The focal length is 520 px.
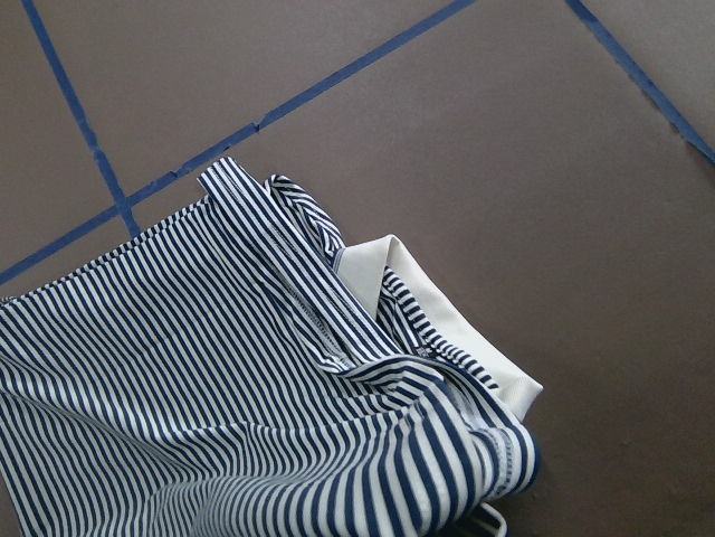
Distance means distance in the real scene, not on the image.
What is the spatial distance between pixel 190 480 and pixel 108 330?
12.5 centimetres

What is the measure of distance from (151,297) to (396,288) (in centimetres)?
18.1

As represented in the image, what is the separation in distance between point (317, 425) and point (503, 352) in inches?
5.26

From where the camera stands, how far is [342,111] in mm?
413

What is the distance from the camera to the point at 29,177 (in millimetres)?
439

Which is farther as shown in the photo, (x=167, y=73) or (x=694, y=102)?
(x=167, y=73)

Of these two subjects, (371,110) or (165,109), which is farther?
(165,109)

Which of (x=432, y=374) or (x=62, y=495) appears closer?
(x=432, y=374)

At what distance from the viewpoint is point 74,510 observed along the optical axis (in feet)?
1.18

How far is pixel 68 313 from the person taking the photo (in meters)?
0.39

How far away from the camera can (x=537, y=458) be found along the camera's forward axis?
1.030 feet

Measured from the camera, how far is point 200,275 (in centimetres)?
38.0

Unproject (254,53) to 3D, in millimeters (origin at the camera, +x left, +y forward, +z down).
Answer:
(89, 438, -181)

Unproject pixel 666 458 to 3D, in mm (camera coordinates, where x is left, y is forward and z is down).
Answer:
(-192, 322, 119)

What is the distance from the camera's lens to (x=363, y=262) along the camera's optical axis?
14.08 inches

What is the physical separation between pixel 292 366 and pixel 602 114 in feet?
0.95

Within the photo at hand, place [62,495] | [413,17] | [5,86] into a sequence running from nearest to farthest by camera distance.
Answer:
[62,495] → [413,17] → [5,86]

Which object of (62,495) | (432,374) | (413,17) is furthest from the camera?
(413,17)

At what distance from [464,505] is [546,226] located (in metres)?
0.20

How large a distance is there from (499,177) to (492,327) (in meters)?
0.11

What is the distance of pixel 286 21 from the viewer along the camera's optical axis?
44.1 cm

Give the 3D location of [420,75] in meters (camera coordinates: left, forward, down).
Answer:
(-0.049, 0.411, -0.152)

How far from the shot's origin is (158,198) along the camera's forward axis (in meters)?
0.42
